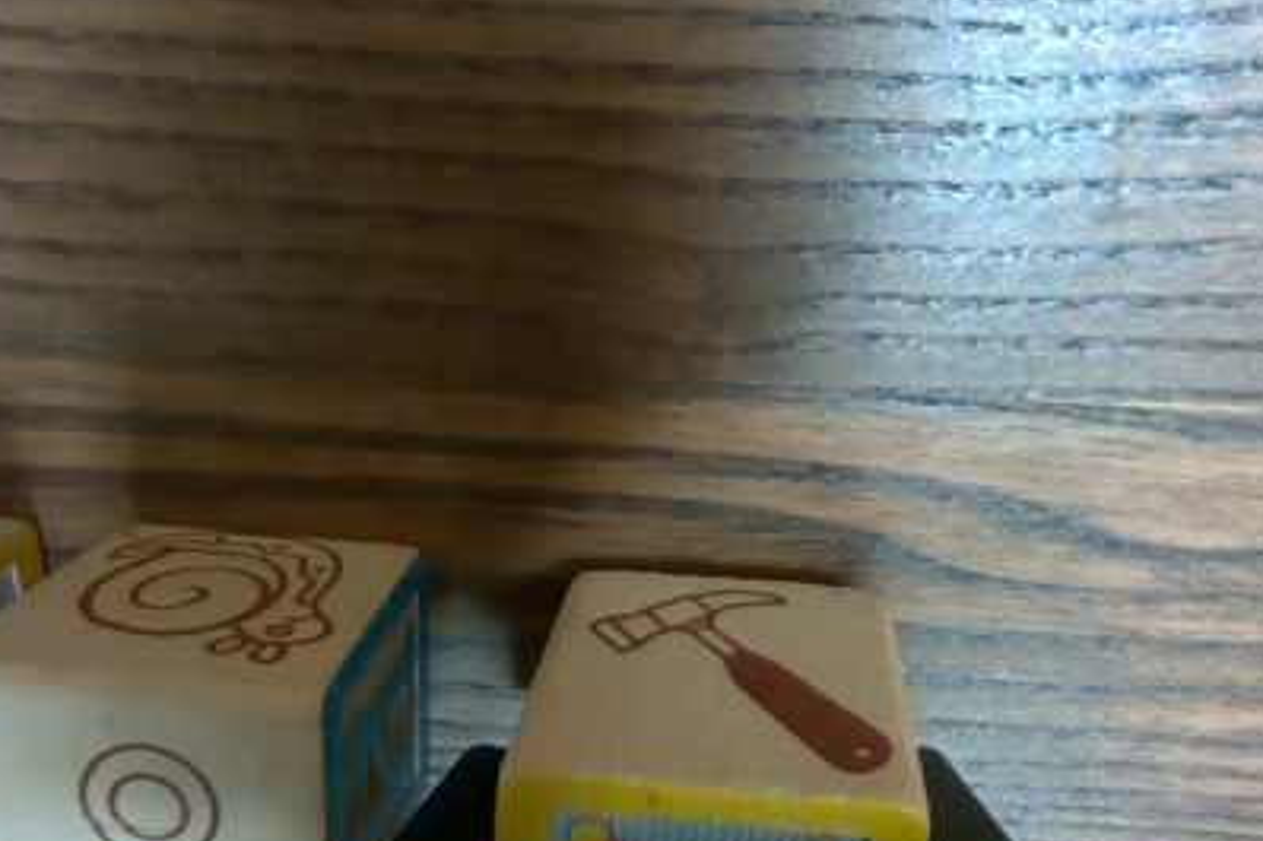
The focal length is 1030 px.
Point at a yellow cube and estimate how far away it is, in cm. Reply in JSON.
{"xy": [712, 794], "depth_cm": 7.1}
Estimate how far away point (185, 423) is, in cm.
10.2
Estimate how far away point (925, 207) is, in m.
0.09
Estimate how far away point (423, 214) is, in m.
0.10
